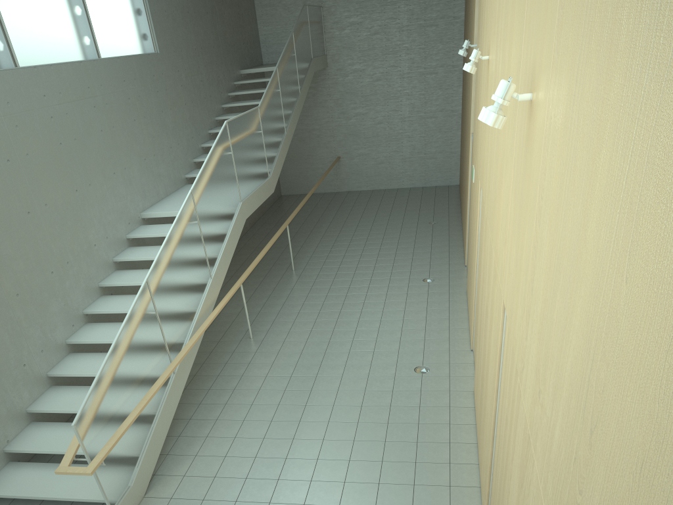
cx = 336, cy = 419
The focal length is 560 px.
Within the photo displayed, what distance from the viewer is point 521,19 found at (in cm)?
277

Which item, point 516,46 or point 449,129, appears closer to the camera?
point 516,46

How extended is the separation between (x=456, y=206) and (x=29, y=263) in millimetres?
9463

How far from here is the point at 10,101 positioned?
18.6ft

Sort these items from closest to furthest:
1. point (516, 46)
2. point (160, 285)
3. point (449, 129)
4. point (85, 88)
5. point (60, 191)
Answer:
point (516, 46)
point (160, 285)
point (60, 191)
point (85, 88)
point (449, 129)

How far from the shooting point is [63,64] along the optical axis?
6.42 meters

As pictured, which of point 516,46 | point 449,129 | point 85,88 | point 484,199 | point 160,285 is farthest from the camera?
point 449,129

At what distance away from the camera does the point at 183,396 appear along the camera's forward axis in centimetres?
681

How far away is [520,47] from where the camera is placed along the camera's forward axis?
280cm

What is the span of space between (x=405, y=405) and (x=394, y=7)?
10.9 meters

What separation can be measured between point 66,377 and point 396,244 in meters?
6.70

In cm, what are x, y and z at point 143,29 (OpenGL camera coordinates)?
(-282, 570, -817)

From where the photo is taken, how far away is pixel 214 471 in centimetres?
555

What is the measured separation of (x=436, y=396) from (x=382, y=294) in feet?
10.1

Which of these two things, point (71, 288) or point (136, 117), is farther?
point (136, 117)

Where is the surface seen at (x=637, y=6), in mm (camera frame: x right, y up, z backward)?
(579, 795, -1076)

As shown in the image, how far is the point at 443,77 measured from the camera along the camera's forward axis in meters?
13.0

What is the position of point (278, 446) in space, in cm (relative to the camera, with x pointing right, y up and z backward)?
(-60, -27, -579)

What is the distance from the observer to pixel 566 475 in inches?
63.2

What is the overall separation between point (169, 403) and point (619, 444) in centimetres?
521

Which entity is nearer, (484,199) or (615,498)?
(615,498)

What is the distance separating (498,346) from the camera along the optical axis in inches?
143

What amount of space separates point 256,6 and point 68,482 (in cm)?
1250
